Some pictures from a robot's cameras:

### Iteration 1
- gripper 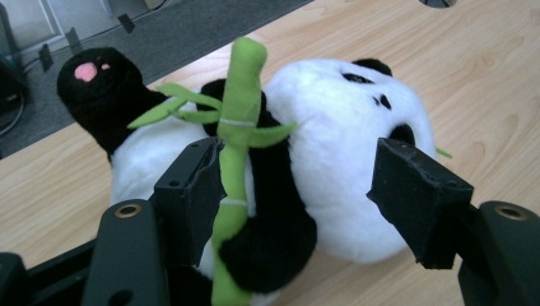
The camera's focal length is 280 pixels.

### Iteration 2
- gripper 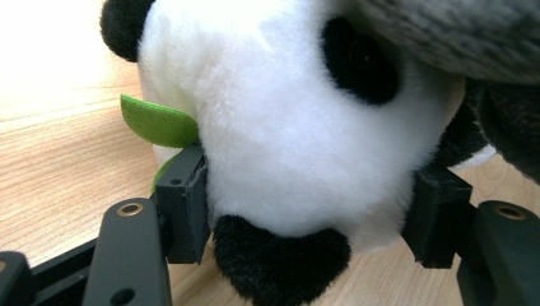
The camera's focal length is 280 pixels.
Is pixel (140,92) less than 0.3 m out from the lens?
yes
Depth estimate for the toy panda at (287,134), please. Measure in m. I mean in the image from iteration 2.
approximately 0.077 m
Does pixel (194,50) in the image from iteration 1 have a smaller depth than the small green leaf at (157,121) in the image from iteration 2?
no
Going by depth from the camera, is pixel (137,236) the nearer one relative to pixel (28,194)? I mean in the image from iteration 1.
yes
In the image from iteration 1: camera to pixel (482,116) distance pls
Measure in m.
approximately 0.262 m
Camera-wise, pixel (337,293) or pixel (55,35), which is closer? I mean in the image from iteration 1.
pixel (337,293)
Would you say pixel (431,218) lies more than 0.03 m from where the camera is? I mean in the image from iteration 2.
yes
